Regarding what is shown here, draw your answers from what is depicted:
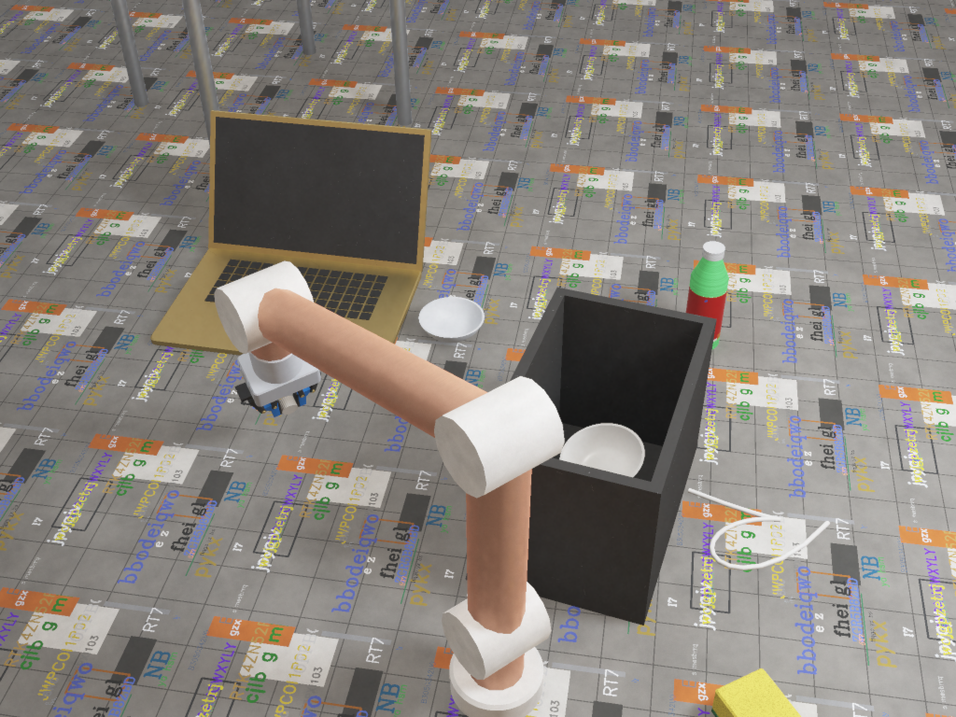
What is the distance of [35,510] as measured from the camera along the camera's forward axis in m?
1.439

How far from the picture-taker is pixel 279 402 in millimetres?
1423

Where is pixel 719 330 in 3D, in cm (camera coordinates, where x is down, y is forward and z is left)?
(-4.1, 164.2, -35.0)

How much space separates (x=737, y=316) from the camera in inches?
67.51

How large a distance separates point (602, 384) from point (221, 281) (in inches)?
26.09

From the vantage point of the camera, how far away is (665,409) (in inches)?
57.55

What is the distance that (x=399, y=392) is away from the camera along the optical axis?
40.67 inches

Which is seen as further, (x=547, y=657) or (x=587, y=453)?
(x=587, y=453)

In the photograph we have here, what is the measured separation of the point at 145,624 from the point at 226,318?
37.1cm

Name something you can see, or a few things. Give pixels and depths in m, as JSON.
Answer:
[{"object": "laptop", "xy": [309, 220], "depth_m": 1.812}, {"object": "bowl", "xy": [606, 449], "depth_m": 1.405}]

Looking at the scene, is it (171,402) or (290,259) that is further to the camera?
(290,259)

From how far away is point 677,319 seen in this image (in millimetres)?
1365

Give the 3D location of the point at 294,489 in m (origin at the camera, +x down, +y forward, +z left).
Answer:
(0.169, 1.459, 0.236)

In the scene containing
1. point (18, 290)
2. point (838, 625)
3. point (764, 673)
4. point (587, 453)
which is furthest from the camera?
point (18, 290)

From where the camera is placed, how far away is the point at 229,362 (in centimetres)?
165.2

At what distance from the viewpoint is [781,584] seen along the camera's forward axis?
4.369 ft

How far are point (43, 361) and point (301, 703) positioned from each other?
72.6 cm

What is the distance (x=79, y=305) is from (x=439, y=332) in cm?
56.7
